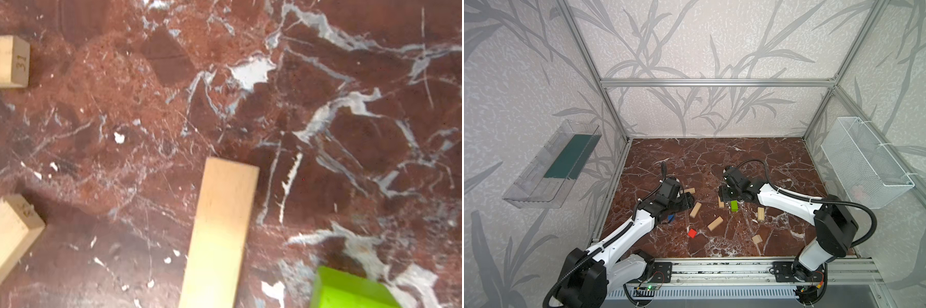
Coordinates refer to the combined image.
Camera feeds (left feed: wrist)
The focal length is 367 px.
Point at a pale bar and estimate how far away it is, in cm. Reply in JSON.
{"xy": [219, 247], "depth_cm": 16.9}
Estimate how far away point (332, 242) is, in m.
0.172
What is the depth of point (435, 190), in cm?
16.4
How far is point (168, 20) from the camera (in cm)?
19.9
